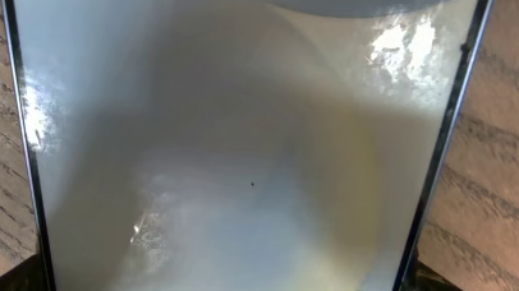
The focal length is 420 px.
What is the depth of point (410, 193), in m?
0.079
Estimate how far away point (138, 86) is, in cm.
7.1
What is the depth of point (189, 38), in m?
0.068
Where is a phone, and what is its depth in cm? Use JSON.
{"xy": [243, 35], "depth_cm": 6.8}
